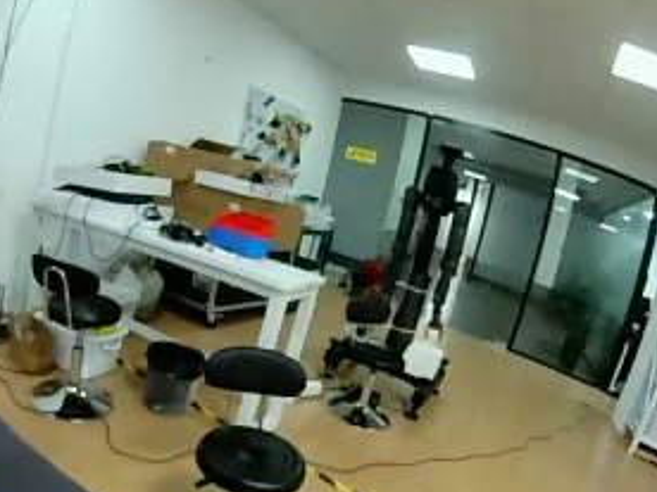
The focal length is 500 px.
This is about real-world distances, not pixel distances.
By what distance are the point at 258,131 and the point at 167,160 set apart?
1345 mm

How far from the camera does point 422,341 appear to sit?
295.2cm

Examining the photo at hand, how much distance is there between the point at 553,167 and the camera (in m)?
4.679

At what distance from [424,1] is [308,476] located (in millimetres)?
2899

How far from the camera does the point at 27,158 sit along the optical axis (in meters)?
2.302

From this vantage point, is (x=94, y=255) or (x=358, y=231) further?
(x=358, y=231)

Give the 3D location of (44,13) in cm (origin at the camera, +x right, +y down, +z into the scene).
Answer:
(-136.0, -132.6, 215.7)

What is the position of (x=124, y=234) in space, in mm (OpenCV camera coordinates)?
(-854, -67, 2012)

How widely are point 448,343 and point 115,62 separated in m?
3.571

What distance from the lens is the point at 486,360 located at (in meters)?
4.344

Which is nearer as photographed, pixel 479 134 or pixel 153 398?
pixel 153 398

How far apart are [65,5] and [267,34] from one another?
199.9 centimetres

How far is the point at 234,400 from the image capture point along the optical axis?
90.09 inches

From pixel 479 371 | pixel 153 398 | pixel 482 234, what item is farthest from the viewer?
pixel 482 234

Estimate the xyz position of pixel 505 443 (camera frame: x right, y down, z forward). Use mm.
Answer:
(1111, 1074, 2692)

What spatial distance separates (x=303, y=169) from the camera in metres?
5.108

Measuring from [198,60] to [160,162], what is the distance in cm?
88.1

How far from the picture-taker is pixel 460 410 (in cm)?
302.0

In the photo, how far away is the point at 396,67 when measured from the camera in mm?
4653

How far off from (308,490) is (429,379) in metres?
1.252

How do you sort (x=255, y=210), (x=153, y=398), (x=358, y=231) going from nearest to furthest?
(x=153, y=398), (x=255, y=210), (x=358, y=231)

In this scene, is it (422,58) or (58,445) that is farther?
(422,58)

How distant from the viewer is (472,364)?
4.087 metres
